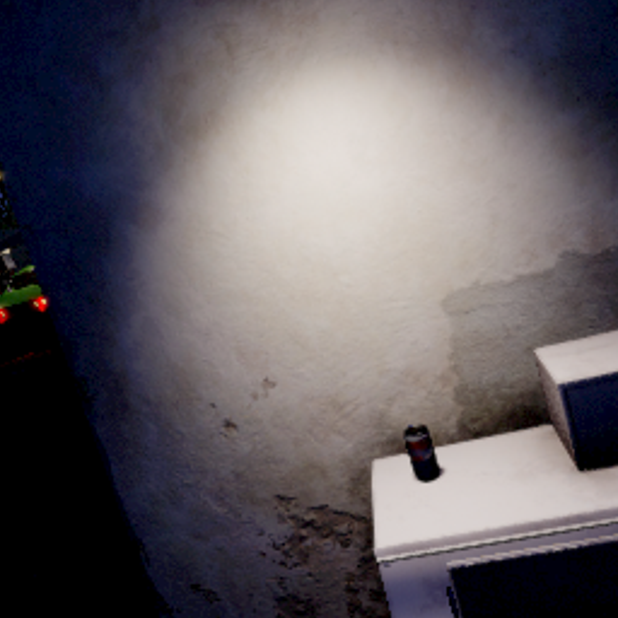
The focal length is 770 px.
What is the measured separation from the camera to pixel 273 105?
8.83ft

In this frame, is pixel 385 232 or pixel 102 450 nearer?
pixel 385 232

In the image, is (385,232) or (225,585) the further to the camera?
(225,585)

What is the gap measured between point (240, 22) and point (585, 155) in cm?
123

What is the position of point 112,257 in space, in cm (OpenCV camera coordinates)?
(-76, -20, 287)

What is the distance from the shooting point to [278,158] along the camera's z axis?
2.74 metres

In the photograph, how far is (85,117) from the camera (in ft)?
8.98

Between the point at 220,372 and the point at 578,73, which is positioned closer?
the point at 578,73

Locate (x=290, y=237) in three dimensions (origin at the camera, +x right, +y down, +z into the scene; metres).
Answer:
(-0.08, -0.26, 2.81)

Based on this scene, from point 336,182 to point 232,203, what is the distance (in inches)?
14.9

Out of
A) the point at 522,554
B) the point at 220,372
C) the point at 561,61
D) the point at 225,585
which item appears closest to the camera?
the point at 522,554

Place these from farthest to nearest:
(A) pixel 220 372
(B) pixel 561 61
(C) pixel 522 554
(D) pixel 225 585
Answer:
(D) pixel 225 585 > (A) pixel 220 372 > (B) pixel 561 61 > (C) pixel 522 554

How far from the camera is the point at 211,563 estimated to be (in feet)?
10.4

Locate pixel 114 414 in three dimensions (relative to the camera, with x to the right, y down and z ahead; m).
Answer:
(-0.79, 0.42, 3.03)

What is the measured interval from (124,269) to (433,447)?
4.22 feet

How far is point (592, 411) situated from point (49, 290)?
76.6 inches

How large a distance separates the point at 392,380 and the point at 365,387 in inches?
4.0

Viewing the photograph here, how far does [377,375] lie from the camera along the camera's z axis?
9.58 feet

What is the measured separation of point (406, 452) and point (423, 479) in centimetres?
28

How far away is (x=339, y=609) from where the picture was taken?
10.4ft

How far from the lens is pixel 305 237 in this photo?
9.20 feet

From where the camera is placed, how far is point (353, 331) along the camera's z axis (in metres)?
2.88

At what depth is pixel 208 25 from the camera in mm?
2634
